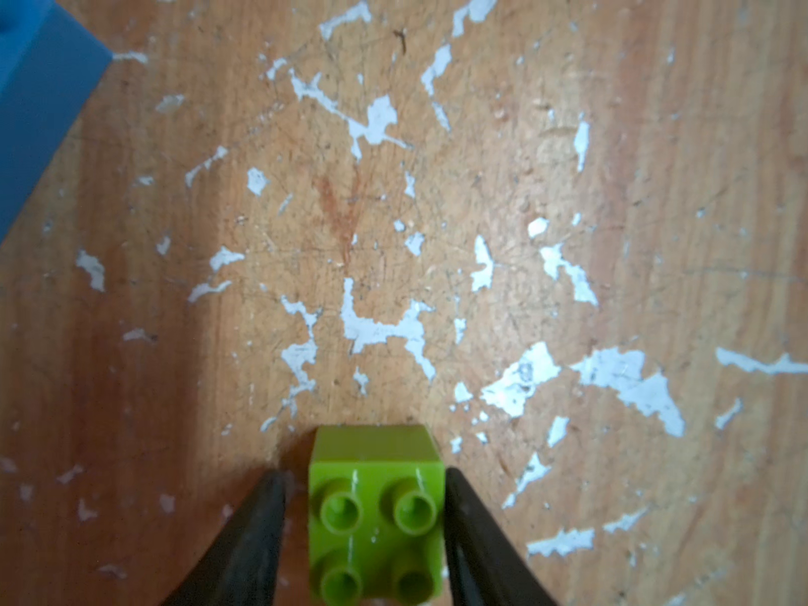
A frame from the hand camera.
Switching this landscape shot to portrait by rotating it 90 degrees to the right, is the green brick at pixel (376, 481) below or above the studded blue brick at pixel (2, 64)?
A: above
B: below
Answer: B
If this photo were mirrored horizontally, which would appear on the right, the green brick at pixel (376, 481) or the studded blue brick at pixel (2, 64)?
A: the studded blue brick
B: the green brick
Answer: A
